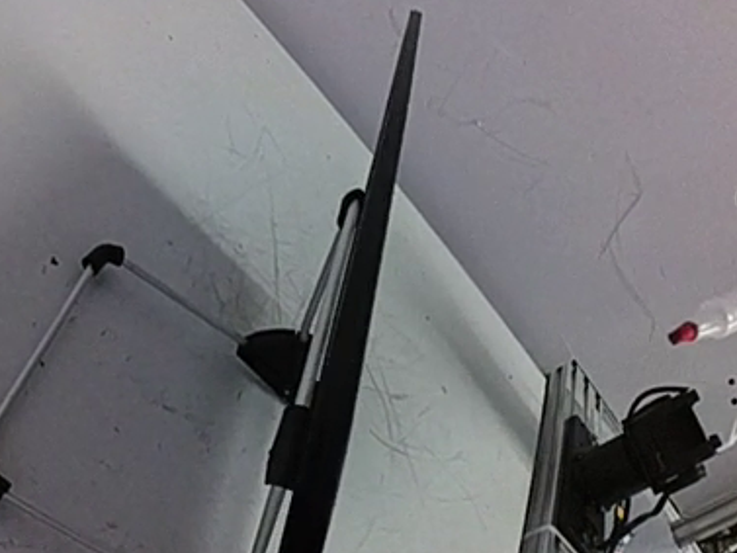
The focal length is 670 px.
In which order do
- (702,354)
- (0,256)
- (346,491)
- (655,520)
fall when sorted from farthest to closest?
1. (655,520)
2. (702,354)
3. (346,491)
4. (0,256)

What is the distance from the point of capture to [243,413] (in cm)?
36.2

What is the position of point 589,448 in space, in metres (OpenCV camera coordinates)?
(0.233, 0.179, 0.658)

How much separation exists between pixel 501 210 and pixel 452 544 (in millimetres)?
419

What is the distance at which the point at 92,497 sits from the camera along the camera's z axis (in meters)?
0.261

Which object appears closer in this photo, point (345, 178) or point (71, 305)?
point (71, 305)

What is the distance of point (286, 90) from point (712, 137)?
1.524 feet

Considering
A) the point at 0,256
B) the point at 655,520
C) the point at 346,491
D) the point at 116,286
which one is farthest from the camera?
the point at 655,520

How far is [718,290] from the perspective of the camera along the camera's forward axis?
2.331 feet

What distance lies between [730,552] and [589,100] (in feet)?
3.067

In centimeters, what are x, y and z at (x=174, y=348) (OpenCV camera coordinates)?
(-10.5, 3.9, 35.1)

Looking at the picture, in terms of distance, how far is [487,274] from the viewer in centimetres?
77.5

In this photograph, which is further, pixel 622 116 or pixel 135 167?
pixel 622 116

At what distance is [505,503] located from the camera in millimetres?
529

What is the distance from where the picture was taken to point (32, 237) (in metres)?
0.315

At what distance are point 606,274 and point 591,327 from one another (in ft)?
0.223

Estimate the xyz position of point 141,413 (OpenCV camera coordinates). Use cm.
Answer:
(-11.1, 6.6, 30.9)

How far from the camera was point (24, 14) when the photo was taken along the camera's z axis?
407mm

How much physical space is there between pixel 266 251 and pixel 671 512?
0.688m

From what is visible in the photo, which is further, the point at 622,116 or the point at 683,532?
the point at 683,532

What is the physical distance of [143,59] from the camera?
492 mm

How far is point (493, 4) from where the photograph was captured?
0.685m

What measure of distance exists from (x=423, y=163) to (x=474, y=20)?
0.174 metres
